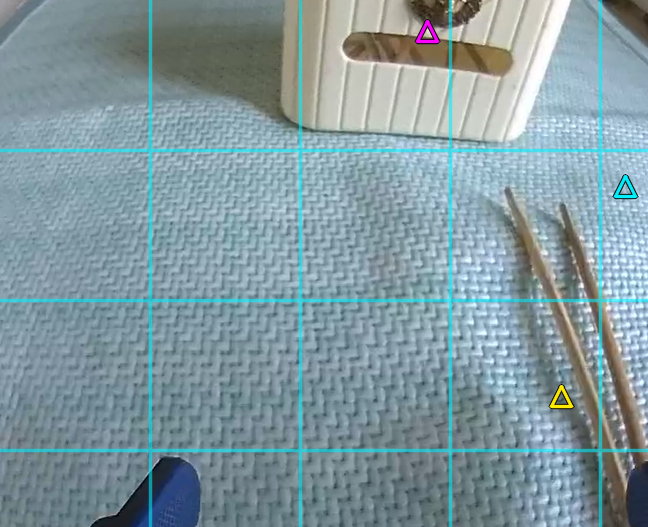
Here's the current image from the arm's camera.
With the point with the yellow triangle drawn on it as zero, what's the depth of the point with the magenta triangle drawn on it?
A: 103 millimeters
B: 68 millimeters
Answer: B
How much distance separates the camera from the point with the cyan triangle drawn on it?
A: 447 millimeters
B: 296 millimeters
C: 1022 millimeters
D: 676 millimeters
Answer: B
